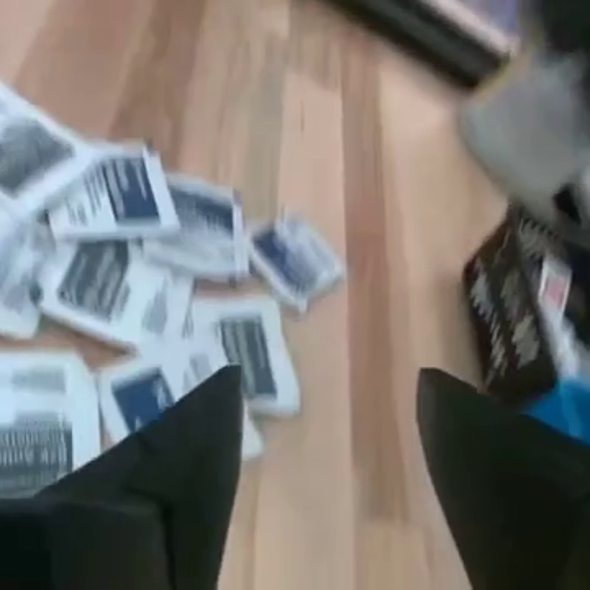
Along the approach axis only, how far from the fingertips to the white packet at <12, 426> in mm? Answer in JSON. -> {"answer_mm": 43}
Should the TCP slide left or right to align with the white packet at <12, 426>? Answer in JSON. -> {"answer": "left"}
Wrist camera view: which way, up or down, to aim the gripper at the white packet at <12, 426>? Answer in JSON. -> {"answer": "down"}
